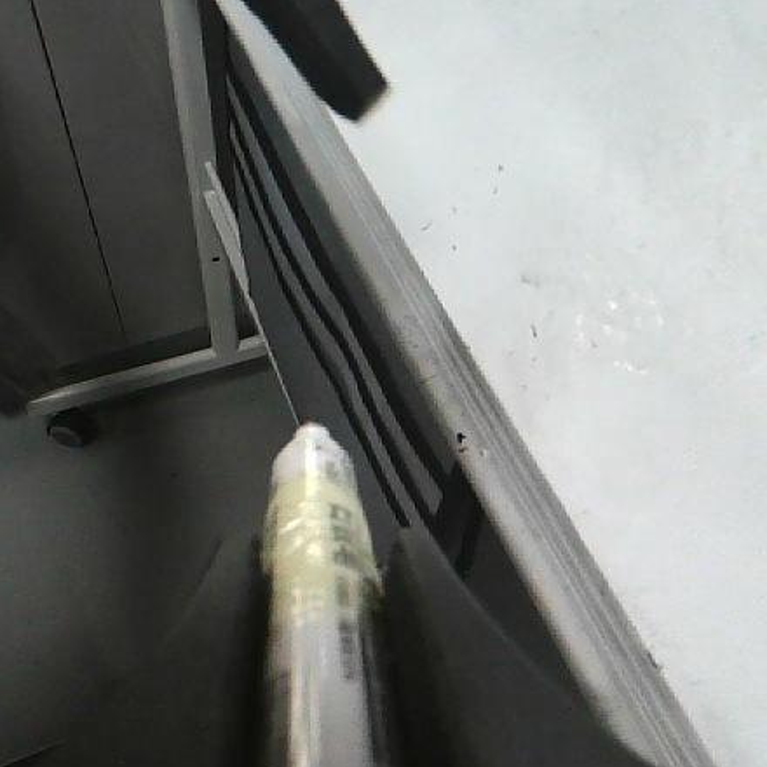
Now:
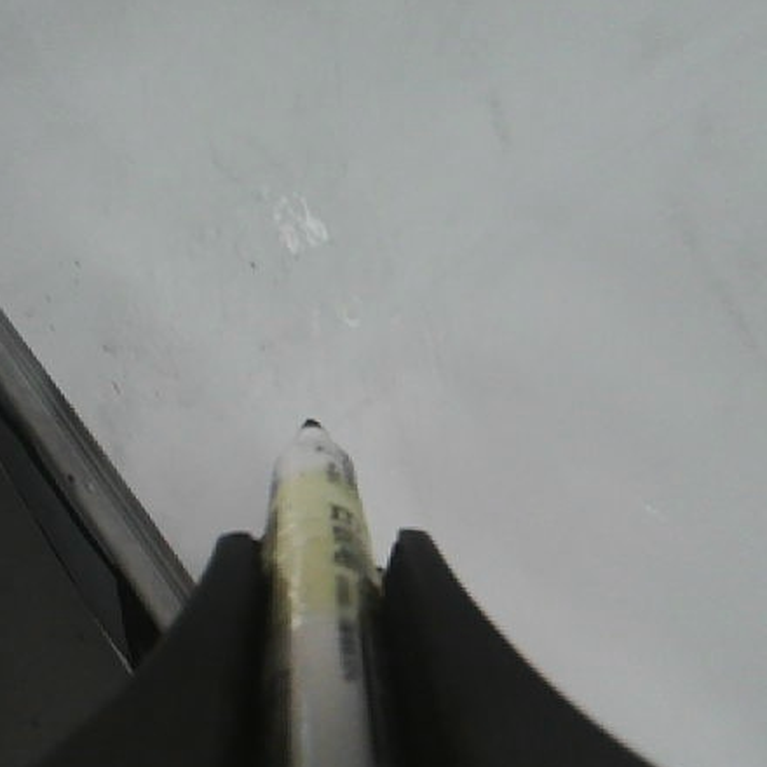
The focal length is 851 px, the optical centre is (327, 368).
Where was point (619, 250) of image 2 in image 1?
out of view
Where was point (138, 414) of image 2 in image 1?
[565, 368]
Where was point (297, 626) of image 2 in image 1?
moved
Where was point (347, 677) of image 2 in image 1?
moved
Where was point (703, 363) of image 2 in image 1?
out of view
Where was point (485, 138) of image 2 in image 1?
out of view
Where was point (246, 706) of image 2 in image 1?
on the gripper
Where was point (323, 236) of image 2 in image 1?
out of view
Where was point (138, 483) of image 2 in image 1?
[553, 458]
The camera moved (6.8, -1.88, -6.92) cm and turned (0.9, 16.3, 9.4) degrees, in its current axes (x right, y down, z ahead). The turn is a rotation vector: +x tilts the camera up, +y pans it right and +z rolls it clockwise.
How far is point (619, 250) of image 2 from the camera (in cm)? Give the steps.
In image 1: out of view, so can't triangulate
Estimated depth ~ 24.7 cm
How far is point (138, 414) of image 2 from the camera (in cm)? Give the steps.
In image 1: (565, 368)
Lens distortion: small
With the camera's turn undone = (565, 368) rotated by (-0.9, -16.3, -9.4) degrees = (316, 363)
Parallax in x = 316 - 138 = 178 px
Pixels from centre = 316 - 327 = -11 px
Depth = (focal length * move right - pixels from centre * move ahead) / parallax = (851 * 6.8 - (-11) * (-6.92)) / 178 = (5786.8 - 76.12) / 178 = 5710.68 / 178 = 32.1 cm
